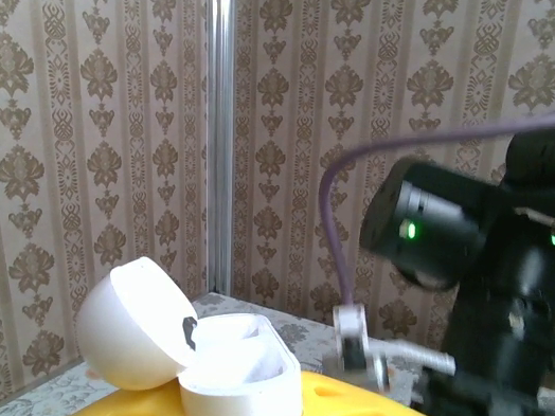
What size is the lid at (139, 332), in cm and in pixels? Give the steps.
Physical size ≈ 2.0 cm
Endpoints: (98, 283), (175, 376)
Size in pixels = √((175 - 98)² + (376 - 283)²) = 121 px
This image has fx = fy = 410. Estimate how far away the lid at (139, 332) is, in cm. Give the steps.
Depth = focal length · physical size / size in pixels = 410 · 2.0 / 121 = 6.8 cm
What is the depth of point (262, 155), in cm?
84.5
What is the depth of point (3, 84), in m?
0.514
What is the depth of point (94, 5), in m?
0.601
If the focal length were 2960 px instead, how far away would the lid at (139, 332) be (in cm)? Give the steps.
Depth = focal length · physical size / size in pixels = 2960 · 2.0 / 121 = 48.9 cm
